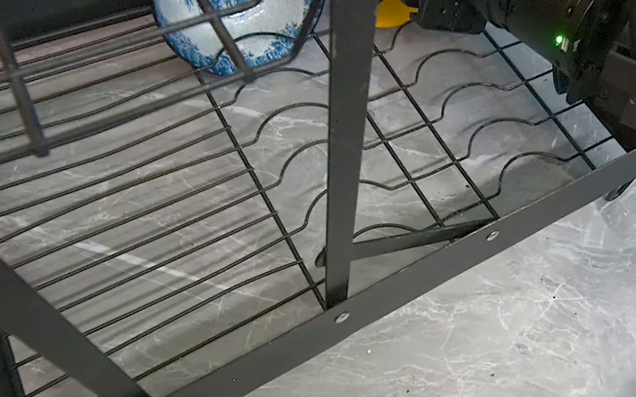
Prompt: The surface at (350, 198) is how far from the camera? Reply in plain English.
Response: Its depth is about 18.1 cm.

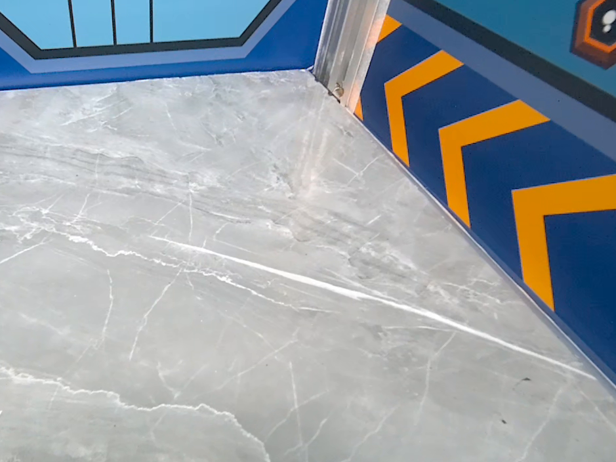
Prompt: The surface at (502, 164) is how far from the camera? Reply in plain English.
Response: Its depth is about 37.9 cm.

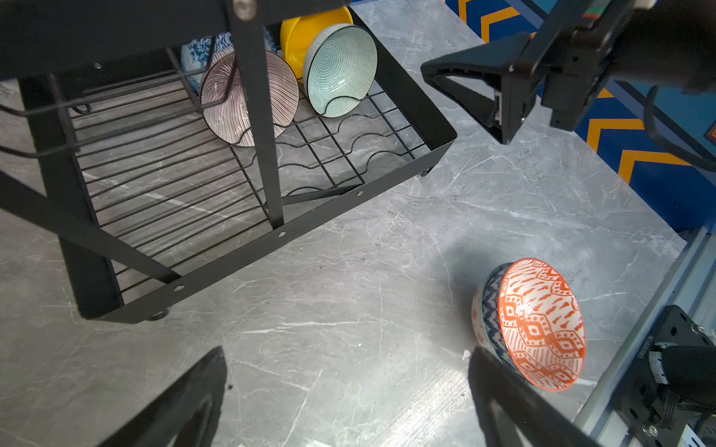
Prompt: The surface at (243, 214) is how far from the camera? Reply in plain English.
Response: Its depth is about 30.8 cm.

